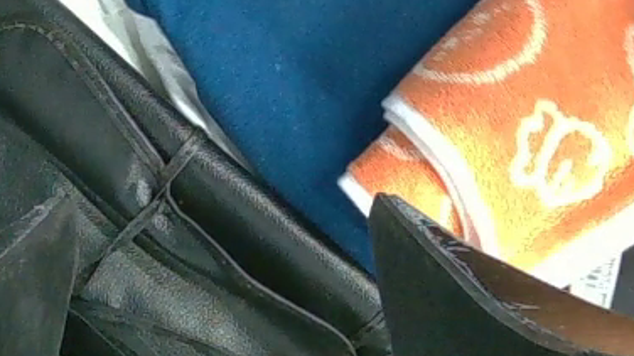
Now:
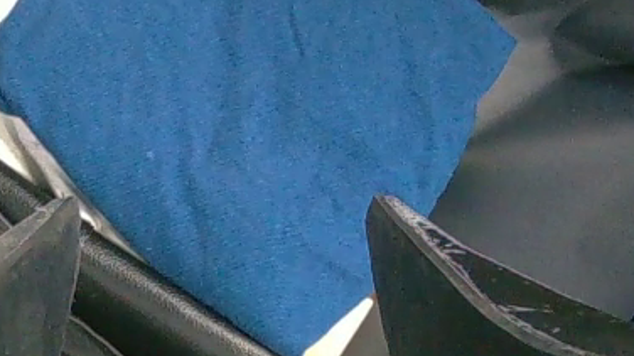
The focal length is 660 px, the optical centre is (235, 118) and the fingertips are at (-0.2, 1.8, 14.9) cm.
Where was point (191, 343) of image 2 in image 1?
[290, 254]
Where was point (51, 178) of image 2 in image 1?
[169, 82]
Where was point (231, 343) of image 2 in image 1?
[330, 260]
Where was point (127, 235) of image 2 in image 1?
[241, 143]
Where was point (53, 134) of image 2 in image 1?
[184, 37]
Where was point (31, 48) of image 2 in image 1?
out of view
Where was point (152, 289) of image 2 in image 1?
[259, 199]
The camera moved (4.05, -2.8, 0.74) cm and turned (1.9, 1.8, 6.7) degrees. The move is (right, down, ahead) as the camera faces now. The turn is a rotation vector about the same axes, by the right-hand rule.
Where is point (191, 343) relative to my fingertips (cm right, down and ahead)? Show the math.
Same point in image 1: (290, 254)
Lens distortion: small
With the camera's turn undone = (290, 254) rotated by (-1.9, -1.8, -6.7) degrees = (286, 270)
Disparity in x = 286 − 191 = 95 px
Pixels from centre = 286 − 235 = 51 px
Depth = (focal length × move right − pixels from centre × move ahead) / disparity = (660 × 4.05 − 51 × 0.74) / 95 = (2673 − 37.74) / 95 = 2635.26 / 95 = 27.7 cm
Right of the camera = (x − centre x) × depth / focal length = (191 − 235) × 27.7 / 660 = -1.8 cm
Down from the camera = (y − centre y) × depth / focal length = (343 − 118) × 27.7 / 660 = 9.4 cm
From the fingertips = (right, down, depth) − fingertips = (-1.8, 9.4, 27.7) − (-0.2, 1.8, 14.9) = (-1.6, 7.6, 12.8) cm
If I closed now, would that point be between the fingertips? no
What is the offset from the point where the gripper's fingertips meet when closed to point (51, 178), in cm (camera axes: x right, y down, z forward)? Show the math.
Same point in image 1: (169, 82)
Lens distortion: small
With the camera's turn undone = (169, 82) rotated by (-1.9, -1.8, -6.7) degrees = (146, 113)
Disparity in x = 146 − 51 = 95 px
Pixels from centre = 146 − 235 = -89 px
Depth = (focal length × move right − pixels from centre × move ahead) / disparity = (660 × 4.05 − (-89) × 0.74) / 95 = (2673 − (-65.86)) / 95 = 2738.86 / 95 = 28.8 cm
Right of the camera = (x − centre x) × depth / focal length = (51 − 235) × 28.8 / 660 = -8.0 cm
Down from the camera = (y − centre y) × depth / focal length = (178 − 118) × 28.8 / 660 = 2.6 cm
From the fingertips = (right, down, depth) − fingertips = (-8.0, 2.6, 28.8) − (-0.2, 1.8, 14.9) = (-7.8, 0.8, 13.9) cm
If I closed now, would that point be between the fingertips? no
